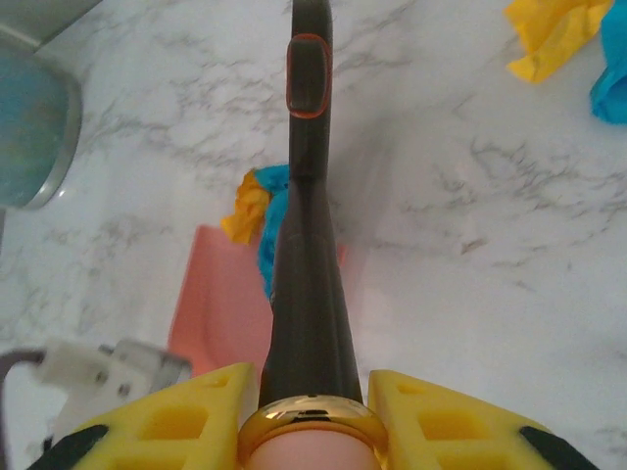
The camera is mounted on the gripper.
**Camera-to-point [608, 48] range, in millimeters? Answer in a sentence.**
Point [608, 48] appears at a camera distance of 178 mm.

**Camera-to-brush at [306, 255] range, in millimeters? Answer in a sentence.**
The brush at [306, 255] appears at a camera distance of 115 mm.

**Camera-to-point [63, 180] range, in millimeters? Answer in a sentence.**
Point [63, 180] appears at a camera distance of 514 mm.

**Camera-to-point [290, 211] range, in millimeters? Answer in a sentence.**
Point [290, 211] appears at a camera distance of 143 mm.

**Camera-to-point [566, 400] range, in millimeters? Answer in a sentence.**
Point [566, 400] appears at a camera distance of 189 mm.

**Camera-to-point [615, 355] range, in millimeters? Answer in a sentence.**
Point [615, 355] appears at a camera distance of 182 mm.

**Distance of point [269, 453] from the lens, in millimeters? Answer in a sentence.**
Point [269, 453] appears at a camera distance of 67 mm.

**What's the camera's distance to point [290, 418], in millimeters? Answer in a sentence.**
The distance between the camera and point [290, 418] comes out to 69 mm.

